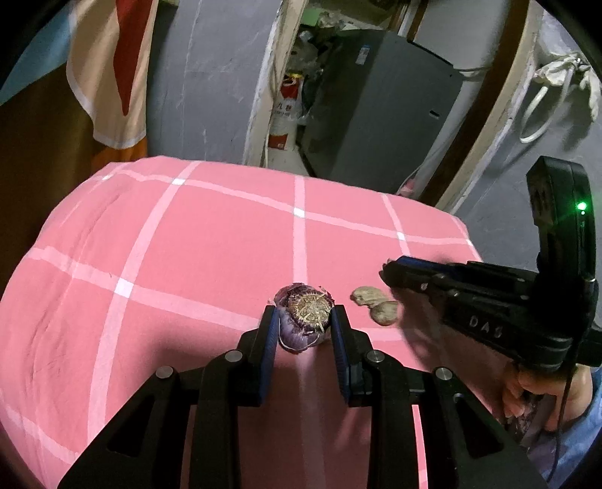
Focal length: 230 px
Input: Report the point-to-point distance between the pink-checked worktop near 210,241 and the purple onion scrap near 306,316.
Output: The 3D distance between the pink-checked worktop near 210,241 and the purple onion scrap near 306,316 comes to 79mm.
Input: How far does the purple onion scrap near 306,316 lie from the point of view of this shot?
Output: The purple onion scrap near 306,316 lies at roughly 114mm from the camera.
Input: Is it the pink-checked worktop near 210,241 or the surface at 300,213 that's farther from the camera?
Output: In terms of distance to the camera, between the pink-checked worktop near 210,241 and the surface at 300,213 the larger belongs to the surface at 300,213.
